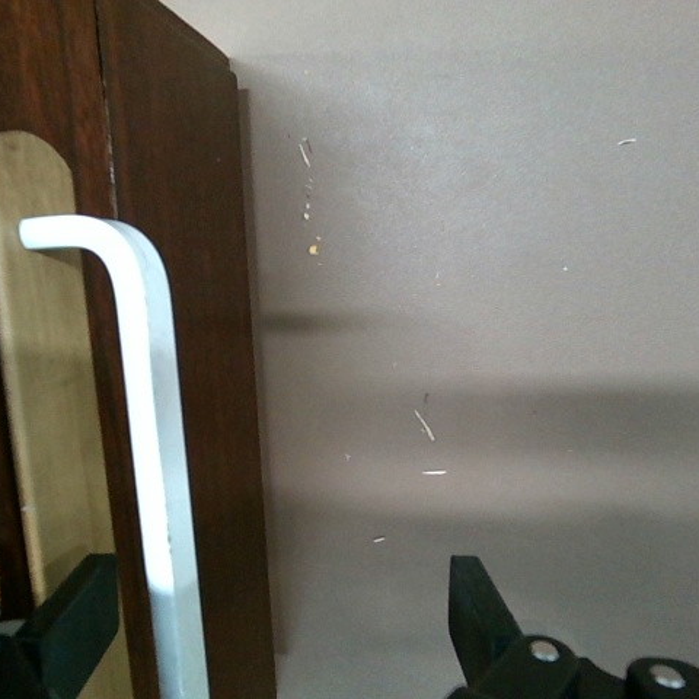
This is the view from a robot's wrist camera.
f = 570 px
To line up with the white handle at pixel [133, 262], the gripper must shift left.
